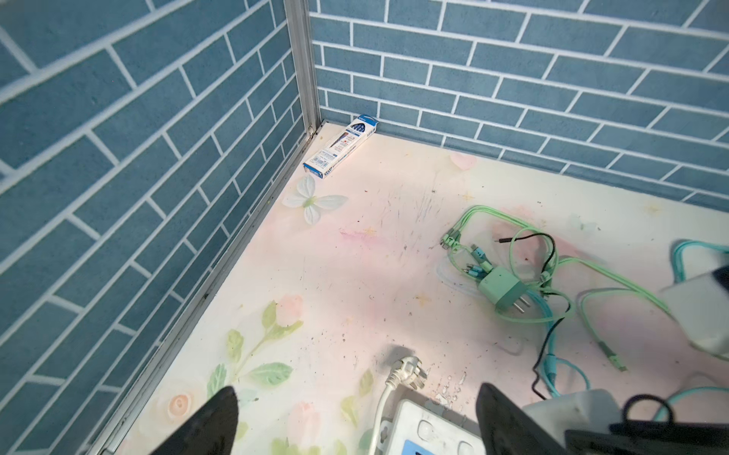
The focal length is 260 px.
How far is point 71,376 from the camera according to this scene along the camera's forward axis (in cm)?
27.7

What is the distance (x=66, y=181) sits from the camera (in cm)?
22.9

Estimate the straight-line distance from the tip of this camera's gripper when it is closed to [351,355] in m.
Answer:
0.252

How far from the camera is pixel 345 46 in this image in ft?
1.631

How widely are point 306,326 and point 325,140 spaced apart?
0.381 m

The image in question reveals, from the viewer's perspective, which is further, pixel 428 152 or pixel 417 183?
pixel 428 152

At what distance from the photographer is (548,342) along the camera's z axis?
0.330 metres

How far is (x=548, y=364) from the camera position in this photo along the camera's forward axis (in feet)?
1.032

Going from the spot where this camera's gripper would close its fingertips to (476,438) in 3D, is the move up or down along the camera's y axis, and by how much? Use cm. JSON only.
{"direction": "down", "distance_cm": 13.2}

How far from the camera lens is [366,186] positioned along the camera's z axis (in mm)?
489

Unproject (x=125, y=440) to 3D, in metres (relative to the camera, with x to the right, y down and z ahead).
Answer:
(-0.261, 0.202, 0.289)

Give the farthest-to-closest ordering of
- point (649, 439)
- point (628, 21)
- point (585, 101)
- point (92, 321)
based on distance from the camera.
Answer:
point (585, 101) → point (628, 21) → point (92, 321) → point (649, 439)

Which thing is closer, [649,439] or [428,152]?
[649,439]

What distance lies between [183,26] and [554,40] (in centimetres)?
51.2

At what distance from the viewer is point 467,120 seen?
52.4 centimetres

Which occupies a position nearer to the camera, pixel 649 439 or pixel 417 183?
pixel 649 439

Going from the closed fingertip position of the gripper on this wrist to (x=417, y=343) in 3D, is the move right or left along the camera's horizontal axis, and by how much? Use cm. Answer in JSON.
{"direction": "right", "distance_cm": 8.4}

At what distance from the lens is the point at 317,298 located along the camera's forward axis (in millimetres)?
374

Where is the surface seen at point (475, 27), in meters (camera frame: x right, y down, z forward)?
(0.195, -0.332, 0.410)

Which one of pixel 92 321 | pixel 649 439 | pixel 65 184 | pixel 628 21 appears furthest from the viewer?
pixel 628 21

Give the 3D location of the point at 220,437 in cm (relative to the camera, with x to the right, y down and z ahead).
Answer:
(-4.2, 5.5, 7.9)

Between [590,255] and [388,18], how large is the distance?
19.75 inches

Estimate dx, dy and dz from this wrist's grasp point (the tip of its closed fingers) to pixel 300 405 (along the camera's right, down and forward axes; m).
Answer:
(-0.064, 0.123, 0.211)

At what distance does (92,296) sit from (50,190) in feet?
0.367

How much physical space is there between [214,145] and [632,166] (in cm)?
74.2

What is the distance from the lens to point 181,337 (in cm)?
36.2

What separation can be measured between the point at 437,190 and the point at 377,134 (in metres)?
0.197
